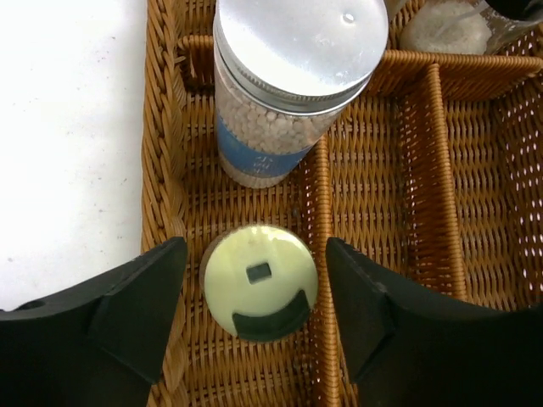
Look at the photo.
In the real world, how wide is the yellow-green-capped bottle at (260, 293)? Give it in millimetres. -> 46 mm
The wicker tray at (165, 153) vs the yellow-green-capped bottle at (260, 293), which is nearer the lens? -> the yellow-green-capped bottle
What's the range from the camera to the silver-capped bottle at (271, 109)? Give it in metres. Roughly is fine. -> 0.11 m
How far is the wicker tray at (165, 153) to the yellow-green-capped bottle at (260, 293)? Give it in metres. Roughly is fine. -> 0.10 m
